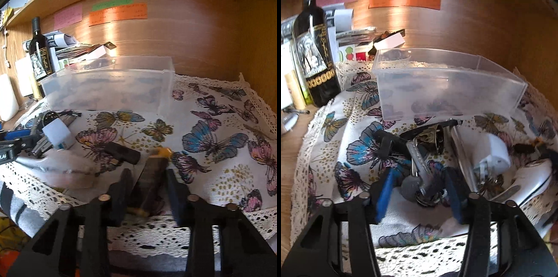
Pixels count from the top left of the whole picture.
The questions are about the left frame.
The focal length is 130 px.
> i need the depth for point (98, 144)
6.4 inches.
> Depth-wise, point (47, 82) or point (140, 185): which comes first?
Point (140, 185).
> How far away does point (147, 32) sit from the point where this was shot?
12.6 inches.
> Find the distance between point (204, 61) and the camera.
13.5 inches.
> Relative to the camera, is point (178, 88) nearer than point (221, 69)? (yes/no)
Yes.
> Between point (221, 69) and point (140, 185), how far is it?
18.0 inches.
